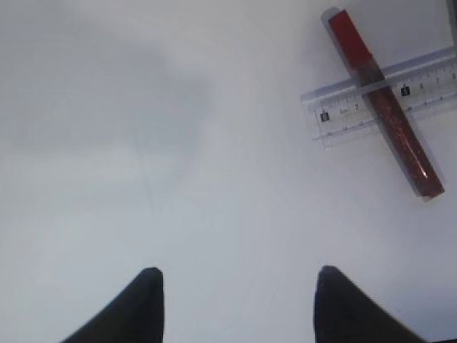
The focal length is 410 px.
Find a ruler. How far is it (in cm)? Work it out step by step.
Position in the image: (427, 83)
Opposite edges: (398, 64), (416, 120)
Span in the image = √((416 − 398)² + (120 − 64)²) = 59 px
Actual span ≈ 3.7 cm
Distance = focal length × actual span ÷ span in the image = 410 × 3.7 ÷ 59 = 25.7 cm
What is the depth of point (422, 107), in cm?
25.9
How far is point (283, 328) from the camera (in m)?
0.290
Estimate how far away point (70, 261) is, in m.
0.277
